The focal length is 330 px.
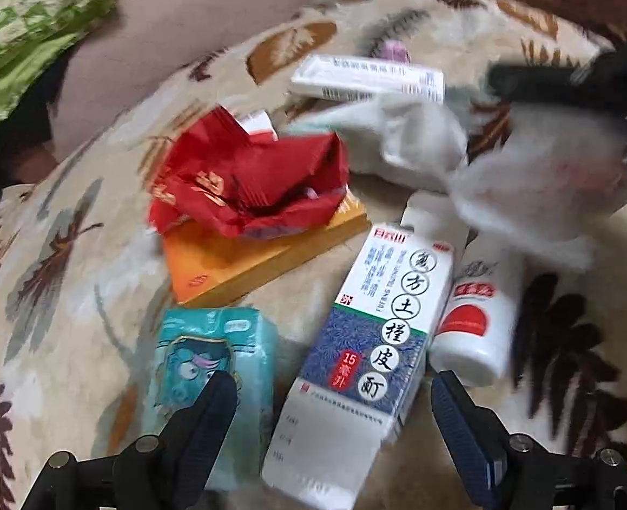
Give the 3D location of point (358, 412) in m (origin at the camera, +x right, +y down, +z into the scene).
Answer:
(0.015, 0.053, 0.102)

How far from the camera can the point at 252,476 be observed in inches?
3.99

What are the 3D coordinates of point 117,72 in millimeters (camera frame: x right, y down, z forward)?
(-274, -259, 352)

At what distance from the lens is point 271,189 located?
13.0cm

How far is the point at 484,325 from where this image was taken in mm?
100

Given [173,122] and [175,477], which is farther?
[173,122]

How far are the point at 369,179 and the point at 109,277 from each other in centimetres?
17.2

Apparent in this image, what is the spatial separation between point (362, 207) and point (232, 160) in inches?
2.45

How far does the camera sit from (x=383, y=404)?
0.101m

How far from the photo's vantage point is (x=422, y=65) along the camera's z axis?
0.826ft

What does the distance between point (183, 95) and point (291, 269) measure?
27.2 cm

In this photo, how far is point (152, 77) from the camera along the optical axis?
0.389 meters

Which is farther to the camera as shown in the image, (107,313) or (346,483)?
(107,313)

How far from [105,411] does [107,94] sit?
0.422 metres

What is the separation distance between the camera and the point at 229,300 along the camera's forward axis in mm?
155

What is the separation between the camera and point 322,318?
147mm

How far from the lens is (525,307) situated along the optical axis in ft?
0.416

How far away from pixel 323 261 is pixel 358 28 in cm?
32.6

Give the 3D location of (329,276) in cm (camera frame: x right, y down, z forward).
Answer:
(0.7, 1.0, 15.7)

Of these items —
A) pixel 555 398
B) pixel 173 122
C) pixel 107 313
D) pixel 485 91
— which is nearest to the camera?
pixel 555 398

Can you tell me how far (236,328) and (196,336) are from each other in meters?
0.019

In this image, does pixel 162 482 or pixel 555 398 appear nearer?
pixel 162 482

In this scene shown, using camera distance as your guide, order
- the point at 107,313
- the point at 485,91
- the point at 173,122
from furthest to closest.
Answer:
the point at 173,122, the point at 485,91, the point at 107,313
